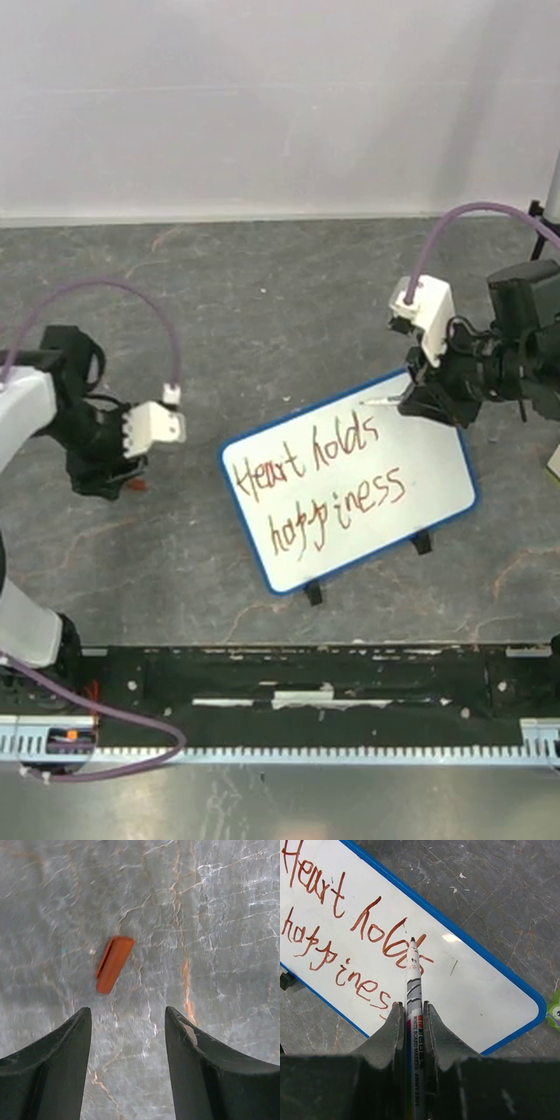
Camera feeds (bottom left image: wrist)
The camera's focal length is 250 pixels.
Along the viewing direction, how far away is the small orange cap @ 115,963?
Its depth is about 16.4 centimeters.
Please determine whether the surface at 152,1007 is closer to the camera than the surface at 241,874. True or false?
False
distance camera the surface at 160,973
Approximately 17.7 centimeters.
